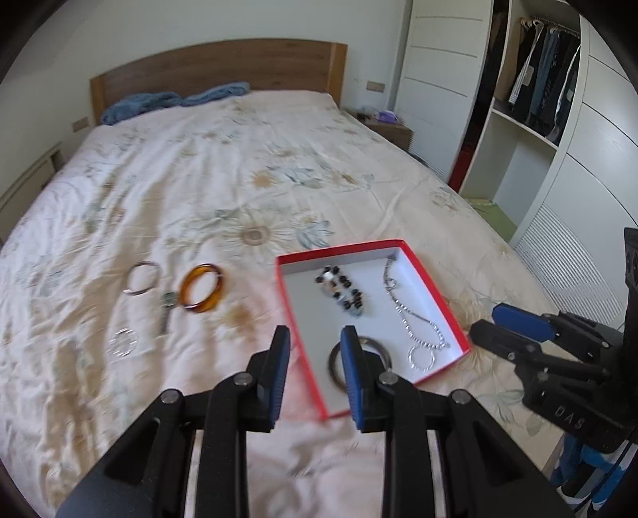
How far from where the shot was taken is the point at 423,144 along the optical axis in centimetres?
151.0

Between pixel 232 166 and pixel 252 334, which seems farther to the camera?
pixel 232 166

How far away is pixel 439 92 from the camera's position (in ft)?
3.852

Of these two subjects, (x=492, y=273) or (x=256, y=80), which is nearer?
(x=492, y=273)

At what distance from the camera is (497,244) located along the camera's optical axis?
0.441m

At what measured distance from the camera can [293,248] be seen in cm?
38.1

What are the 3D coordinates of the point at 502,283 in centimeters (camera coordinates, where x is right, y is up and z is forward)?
(35.4, -2.9, 36.6)

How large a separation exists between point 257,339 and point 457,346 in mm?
264

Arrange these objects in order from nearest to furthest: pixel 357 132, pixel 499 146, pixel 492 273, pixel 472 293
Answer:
pixel 472 293 → pixel 492 273 → pixel 357 132 → pixel 499 146

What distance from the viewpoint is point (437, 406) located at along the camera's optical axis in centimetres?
6.2

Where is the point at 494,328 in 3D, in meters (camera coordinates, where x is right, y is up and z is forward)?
(0.117, -0.039, 0.125)

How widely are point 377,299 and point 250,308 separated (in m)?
0.175

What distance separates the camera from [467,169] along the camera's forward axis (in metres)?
1.306

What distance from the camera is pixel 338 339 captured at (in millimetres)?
290

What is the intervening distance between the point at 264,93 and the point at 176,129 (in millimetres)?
583

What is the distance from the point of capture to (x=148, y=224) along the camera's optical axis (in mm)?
389

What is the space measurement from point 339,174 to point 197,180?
354mm

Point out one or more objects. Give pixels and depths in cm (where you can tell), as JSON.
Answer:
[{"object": "wooden headboard", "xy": [215, 64]}, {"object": "red-rimmed box", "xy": [339, 250], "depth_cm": 34.5}, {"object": "open wardrobe", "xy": [534, 104]}, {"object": "floral bed cover", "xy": [247, 191], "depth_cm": 49.2}, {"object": "blue blanket", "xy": [159, 102], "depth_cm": 94.4}, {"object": "dark bangle", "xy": [373, 343]}]
